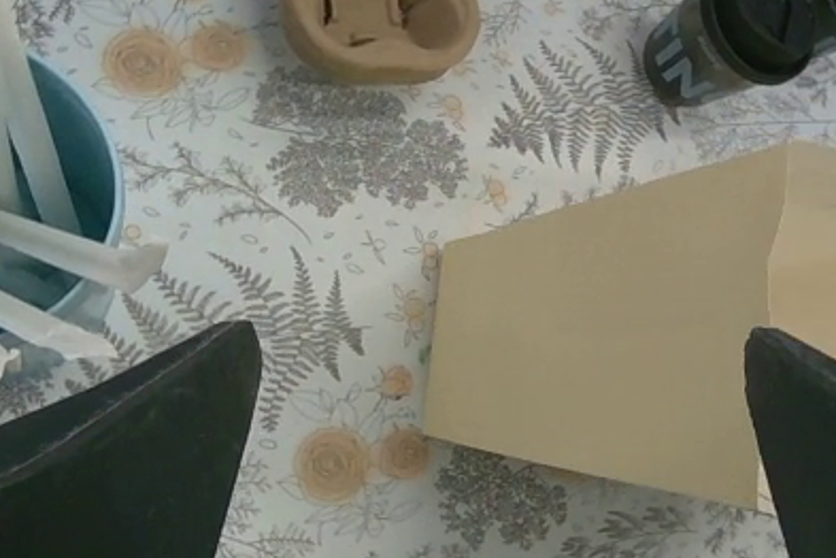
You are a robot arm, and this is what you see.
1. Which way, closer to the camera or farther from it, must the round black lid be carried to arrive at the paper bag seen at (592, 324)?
Closer.
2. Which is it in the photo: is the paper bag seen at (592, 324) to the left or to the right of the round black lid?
Left.
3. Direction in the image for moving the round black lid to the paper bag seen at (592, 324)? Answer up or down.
Down.
